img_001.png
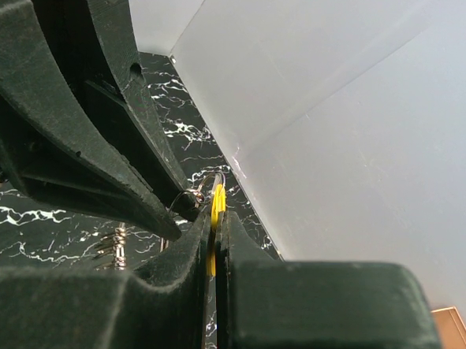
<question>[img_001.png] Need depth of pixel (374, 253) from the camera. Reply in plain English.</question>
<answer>The distance from the camera to pixel (374, 253) is 66.3 centimetres.</answer>
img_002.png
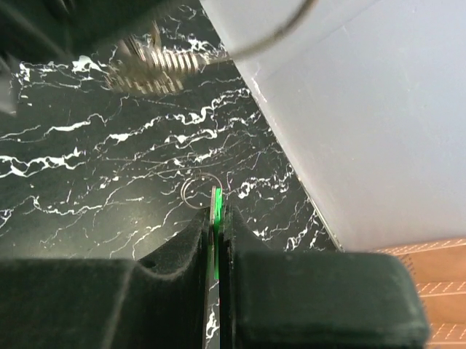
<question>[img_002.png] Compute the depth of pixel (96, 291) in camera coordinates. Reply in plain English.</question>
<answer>From where the picture was taken, pixel (96, 291) is about 3.5 centimetres away.</answer>
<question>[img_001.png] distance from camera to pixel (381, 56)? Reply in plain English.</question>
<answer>The distance from the camera to pixel (381, 56) comes out to 60.3 centimetres.</answer>
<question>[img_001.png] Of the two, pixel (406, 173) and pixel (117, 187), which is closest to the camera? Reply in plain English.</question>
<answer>Depth-wise, of pixel (406, 173) and pixel (117, 187), the nearer is pixel (117, 187).</answer>
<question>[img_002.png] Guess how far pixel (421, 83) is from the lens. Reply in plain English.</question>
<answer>The distance from the camera to pixel (421, 83) is 51.4 centimetres.</answer>
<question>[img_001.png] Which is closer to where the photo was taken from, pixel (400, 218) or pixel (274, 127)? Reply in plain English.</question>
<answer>Measured from the camera, the closer of pixel (400, 218) and pixel (274, 127) is pixel (400, 218).</answer>
